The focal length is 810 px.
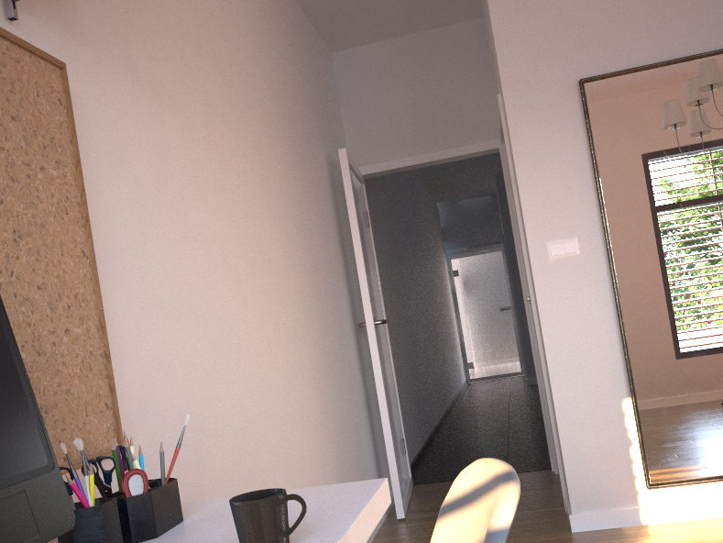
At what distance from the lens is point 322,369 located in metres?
3.70

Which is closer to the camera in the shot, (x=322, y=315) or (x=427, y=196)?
(x=322, y=315)

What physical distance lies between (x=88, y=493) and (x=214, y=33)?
212cm

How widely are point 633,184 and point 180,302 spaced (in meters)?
2.28

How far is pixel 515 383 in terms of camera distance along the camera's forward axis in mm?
11605

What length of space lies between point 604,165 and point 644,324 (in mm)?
731

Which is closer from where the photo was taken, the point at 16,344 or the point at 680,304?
the point at 16,344

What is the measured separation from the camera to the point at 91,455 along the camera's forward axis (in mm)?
1546

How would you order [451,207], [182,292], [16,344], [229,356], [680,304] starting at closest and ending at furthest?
[16,344]
[182,292]
[229,356]
[680,304]
[451,207]

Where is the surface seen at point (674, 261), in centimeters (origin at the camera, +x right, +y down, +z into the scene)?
(138, -4, 362)

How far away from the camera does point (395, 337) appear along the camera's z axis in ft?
20.1

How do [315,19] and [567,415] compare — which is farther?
[315,19]

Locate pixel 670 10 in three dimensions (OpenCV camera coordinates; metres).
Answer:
(1.36, -1.15, 3.70)

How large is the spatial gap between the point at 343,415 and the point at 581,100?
1844 mm

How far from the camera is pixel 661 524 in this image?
3.56m

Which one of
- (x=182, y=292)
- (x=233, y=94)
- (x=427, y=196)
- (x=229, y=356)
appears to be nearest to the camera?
(x=182, y=292)

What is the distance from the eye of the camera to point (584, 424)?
12.0 feet

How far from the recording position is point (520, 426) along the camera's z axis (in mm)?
7218

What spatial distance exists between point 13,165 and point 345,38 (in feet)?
13.2

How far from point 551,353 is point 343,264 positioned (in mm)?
1392

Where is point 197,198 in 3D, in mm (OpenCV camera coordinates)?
(-507, -224, 2514)

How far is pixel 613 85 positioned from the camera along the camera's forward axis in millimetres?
3712

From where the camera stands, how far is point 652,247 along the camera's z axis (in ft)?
12.0
